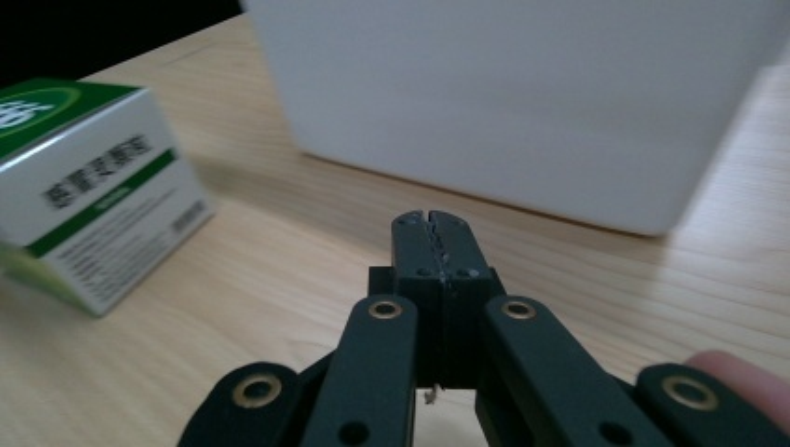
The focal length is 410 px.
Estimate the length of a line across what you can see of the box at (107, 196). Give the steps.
Physical size ≈ 10.2 cm
Opposite edges: (107, 84), (107, 311)
Apparent size = 311 - 84 = 227 px
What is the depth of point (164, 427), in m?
0.14
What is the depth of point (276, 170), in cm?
25.7
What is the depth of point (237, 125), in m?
0.31
